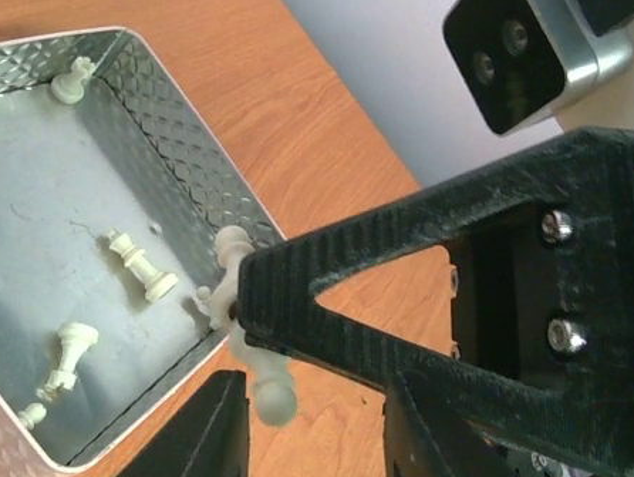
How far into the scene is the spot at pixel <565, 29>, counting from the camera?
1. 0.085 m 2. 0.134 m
2
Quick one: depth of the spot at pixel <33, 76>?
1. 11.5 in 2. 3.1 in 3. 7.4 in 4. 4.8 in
1
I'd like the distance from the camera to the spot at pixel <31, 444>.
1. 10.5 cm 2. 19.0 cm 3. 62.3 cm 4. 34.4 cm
2
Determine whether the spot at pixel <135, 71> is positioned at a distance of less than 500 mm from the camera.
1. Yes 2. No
1
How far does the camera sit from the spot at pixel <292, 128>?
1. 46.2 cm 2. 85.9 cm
1
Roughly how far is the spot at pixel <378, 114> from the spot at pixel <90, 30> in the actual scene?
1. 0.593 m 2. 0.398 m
2
